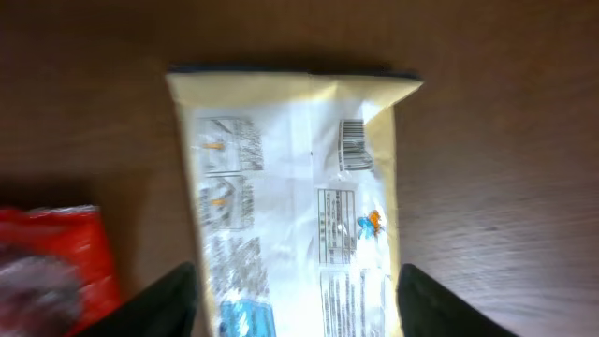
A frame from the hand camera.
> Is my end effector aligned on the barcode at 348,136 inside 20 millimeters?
No.
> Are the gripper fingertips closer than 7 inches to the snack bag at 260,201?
Yes.
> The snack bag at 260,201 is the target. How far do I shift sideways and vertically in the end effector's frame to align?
22 millimeters left / 25 millimeters down.
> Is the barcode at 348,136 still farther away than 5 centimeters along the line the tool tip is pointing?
Yes.
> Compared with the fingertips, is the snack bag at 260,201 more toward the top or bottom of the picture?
Top.
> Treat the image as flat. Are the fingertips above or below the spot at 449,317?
Above.
